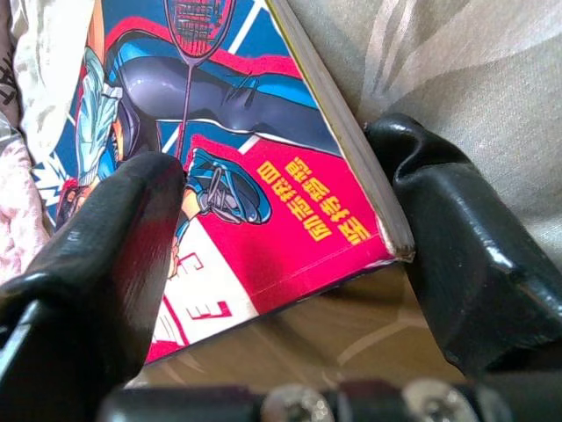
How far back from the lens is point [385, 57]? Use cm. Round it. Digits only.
10
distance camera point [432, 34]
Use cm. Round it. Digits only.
9
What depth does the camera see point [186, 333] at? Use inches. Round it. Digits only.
5
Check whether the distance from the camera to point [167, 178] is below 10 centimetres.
yes
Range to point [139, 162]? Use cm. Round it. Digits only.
8
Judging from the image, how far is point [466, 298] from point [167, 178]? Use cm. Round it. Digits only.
7
